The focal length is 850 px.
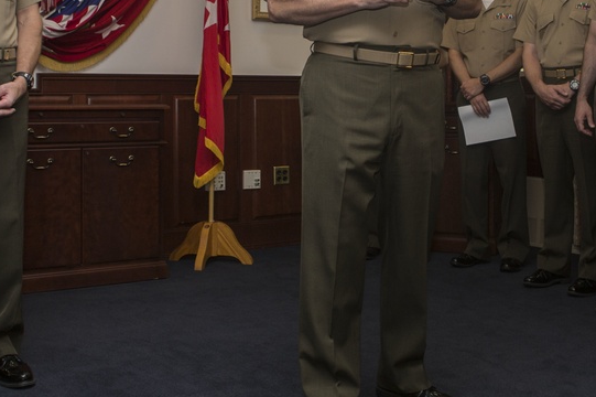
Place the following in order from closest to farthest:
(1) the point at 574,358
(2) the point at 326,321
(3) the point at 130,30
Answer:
(2) the point at 326,321
(1) the point at 574,358
(3) the point at 130,30

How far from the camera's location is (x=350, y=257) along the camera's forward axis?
231 cm

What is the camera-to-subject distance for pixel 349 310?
233 centimetres

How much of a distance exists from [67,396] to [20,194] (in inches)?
25.3

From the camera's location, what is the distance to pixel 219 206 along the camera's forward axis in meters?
5.06

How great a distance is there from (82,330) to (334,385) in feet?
4.45

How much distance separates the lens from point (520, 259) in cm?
465

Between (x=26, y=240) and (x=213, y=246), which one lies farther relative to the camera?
(x=213, y=246)

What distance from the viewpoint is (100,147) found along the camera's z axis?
4070 mm

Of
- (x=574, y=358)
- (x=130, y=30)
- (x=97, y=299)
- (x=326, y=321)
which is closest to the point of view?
(x=326, y=321)

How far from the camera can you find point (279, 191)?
5289 mm

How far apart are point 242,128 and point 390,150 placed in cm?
290

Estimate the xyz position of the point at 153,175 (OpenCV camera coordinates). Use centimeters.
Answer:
(-73, -11, 425)

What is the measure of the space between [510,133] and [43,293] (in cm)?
254

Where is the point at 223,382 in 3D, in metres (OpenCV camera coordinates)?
(-0.24, 0.58, 2.73)

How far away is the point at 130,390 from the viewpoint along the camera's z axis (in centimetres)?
262

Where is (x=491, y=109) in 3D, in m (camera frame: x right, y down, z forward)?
(1.03, -0.48, 4.64)

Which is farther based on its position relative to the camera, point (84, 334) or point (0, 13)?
point (84, 334)

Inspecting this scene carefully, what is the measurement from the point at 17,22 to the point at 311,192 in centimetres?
118

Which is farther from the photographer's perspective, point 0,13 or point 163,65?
point 163,65

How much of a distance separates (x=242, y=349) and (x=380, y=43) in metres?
1.35

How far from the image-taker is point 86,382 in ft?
8.80

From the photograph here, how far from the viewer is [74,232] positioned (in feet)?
13.2
